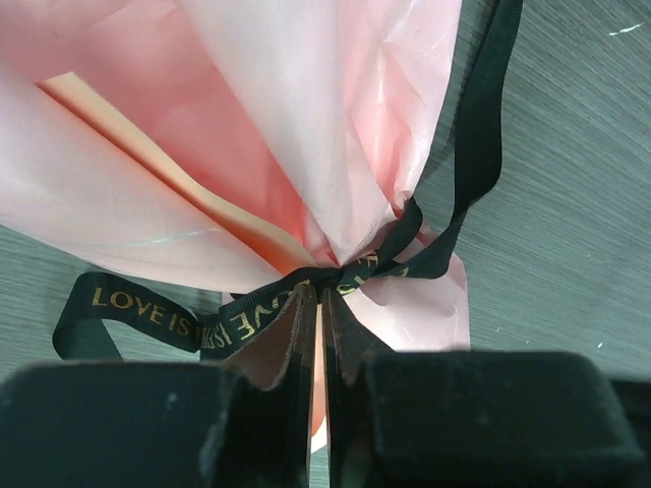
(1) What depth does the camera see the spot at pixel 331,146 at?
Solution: 12.9 cm
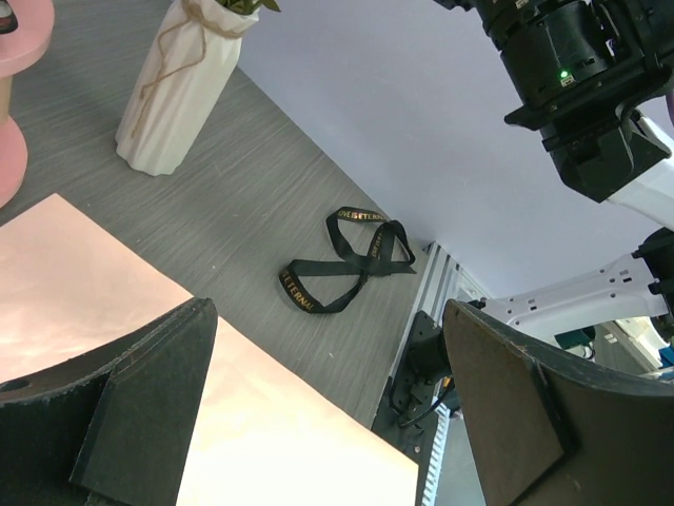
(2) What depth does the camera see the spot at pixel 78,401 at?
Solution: 6.8 cm
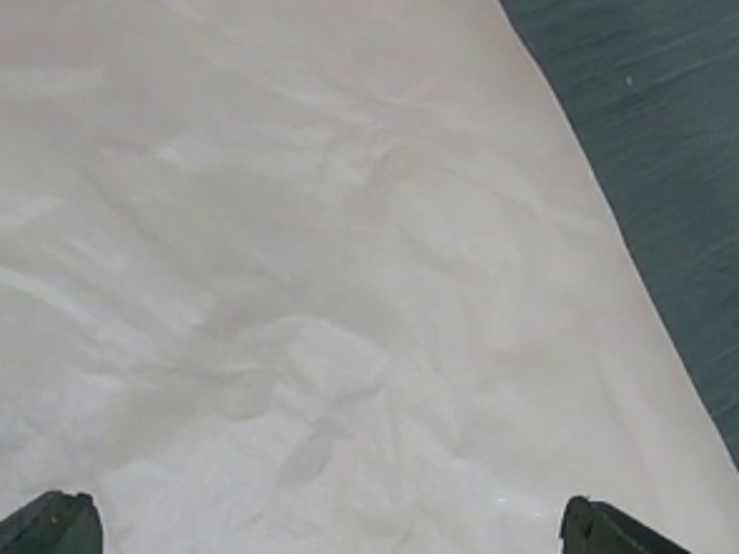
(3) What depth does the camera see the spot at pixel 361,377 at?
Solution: 37.3 cm
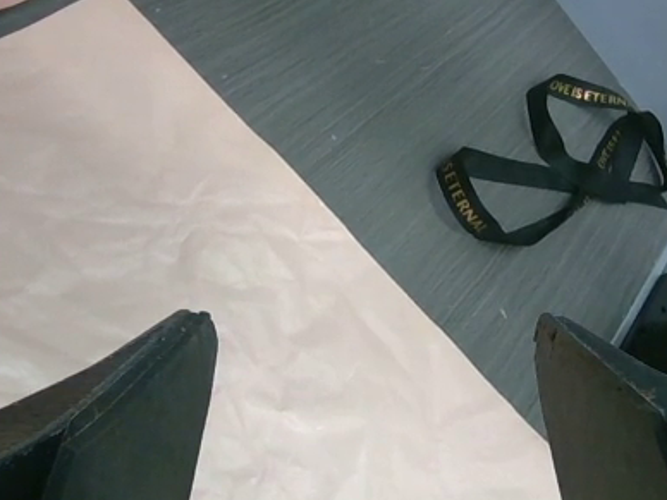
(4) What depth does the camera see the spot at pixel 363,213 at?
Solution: 50.4 cm
